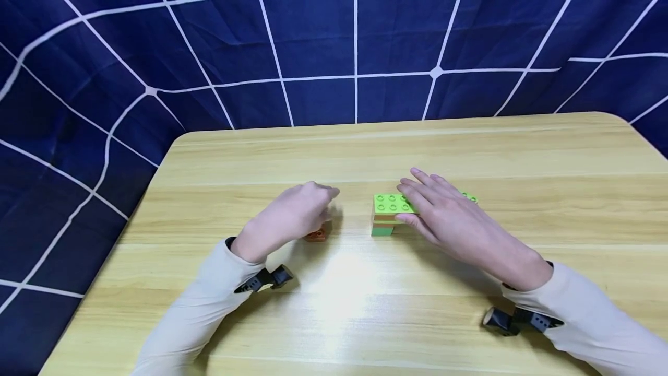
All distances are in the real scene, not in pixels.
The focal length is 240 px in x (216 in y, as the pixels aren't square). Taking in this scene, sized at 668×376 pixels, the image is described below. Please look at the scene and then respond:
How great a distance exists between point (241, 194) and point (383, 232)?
0.278m

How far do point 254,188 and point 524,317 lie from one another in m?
0.445

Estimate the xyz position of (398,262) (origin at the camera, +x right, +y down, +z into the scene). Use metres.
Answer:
(0.112, 0.129, 0.375)

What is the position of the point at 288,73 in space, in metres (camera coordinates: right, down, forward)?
(-0.077, -0.262, 0.503)

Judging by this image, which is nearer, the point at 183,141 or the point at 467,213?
the point at 467,213

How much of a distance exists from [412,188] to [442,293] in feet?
0.574

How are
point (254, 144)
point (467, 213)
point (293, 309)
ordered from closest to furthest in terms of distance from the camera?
point (467, 213) < point (293, 309) < point (254, 144)

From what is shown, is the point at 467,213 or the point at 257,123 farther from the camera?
the point at 257,123

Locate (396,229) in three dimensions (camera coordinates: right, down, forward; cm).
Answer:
(11.7, 7.8, 40.5)

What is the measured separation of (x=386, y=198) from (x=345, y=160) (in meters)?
0.178

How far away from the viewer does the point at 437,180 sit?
0.340 metres

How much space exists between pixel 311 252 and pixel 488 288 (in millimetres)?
263

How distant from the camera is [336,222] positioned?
0.433 metres

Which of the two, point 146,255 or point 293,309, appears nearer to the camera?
point 293,309

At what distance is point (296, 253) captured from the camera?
15.93 inches

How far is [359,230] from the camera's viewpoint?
16.51 inches

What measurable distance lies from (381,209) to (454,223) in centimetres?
8.8

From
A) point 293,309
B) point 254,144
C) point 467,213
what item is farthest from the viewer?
point 254,144

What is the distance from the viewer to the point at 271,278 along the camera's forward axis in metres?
0.305

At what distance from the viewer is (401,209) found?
1.072ft

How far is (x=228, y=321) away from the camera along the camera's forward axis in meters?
0.356

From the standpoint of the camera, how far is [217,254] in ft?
0.890

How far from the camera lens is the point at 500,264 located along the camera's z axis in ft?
0.830
